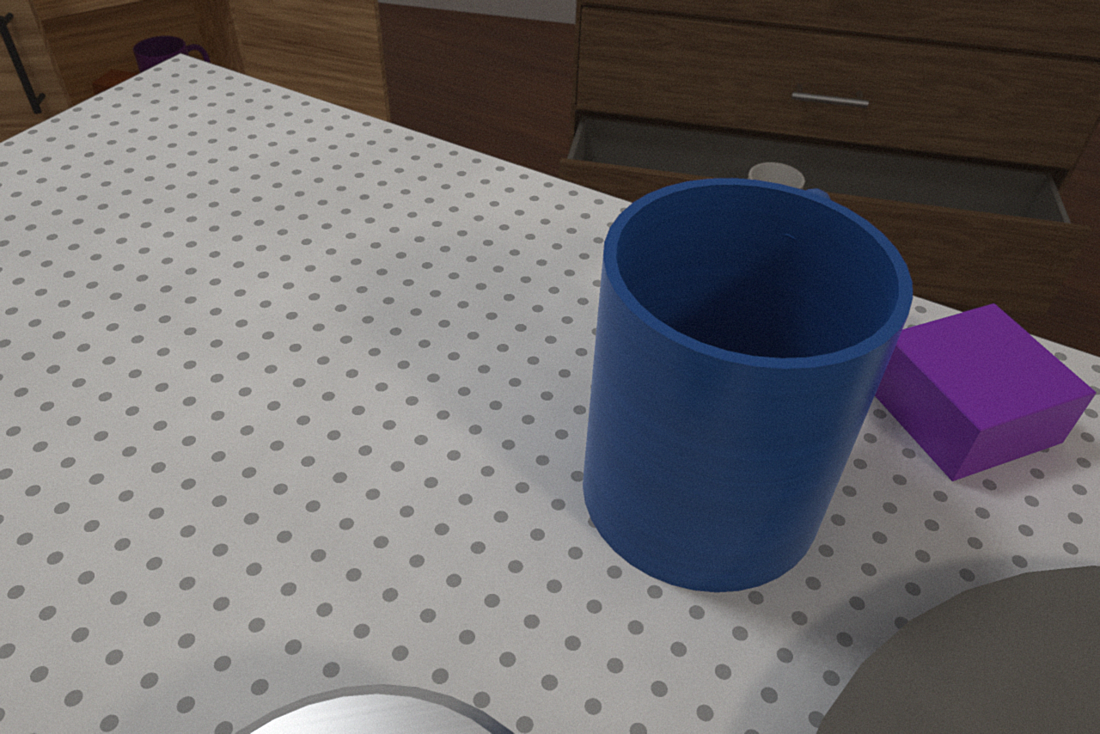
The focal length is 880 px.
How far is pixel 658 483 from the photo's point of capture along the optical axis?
0.211 metres

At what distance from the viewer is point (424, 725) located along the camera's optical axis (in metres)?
0.171

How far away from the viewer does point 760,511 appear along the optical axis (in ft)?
0.688

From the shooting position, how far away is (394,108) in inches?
78.61

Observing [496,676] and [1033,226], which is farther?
[1033,226]

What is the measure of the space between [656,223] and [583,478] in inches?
3.19

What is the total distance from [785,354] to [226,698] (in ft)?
0.566

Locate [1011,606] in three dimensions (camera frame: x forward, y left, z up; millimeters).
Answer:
(217, -114, -59)

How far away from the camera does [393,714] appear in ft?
0.567

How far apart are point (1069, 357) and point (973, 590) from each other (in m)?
0.128

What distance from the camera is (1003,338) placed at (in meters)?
0.275

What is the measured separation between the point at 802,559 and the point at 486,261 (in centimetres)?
16.1

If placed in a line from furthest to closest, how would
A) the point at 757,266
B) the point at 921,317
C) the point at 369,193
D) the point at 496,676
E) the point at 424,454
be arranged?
1. the point at 369,193
2. the point at 921,317
3. the point at 424,454
4. the point at 757,266
5. the point at 496,676

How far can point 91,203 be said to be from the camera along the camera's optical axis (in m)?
0.353

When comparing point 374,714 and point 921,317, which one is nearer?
point 374,714

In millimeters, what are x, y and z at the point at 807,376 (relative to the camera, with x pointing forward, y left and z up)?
(178, -52, -2)

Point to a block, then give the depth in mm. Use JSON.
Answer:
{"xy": [980, 391], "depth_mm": 258}

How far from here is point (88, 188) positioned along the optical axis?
1.183ft
